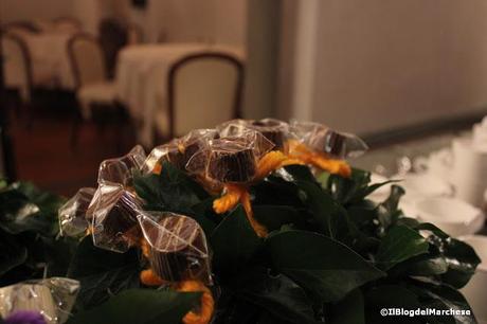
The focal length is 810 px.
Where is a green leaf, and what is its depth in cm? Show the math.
Location: (320, 264)
Edge pixels: (266, 243), (381, 276)
Size in the image = sqrt((381 - 266)**2 + (276 - 243)**2) = 120 px
Physical size ~ 7.0 cm
Distance = focal length * physical size / size in the image = 810 * 7.0 / 120 = 47.2 cm
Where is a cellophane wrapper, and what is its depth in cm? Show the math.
Location: (231, 156)
Edge pixels: (191, 172), (269, 141)
Size in the image = sqrt((269 - 191)**2 + (172 - 141)**2) = 84 px
Physical size ~ 5.0 cm
Distance = focal length * physical size / size in the image = 810 * 5.0 / 84 = 48.2 cm
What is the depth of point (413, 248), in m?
0.491
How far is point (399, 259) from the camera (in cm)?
49.1
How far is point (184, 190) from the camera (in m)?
0.494
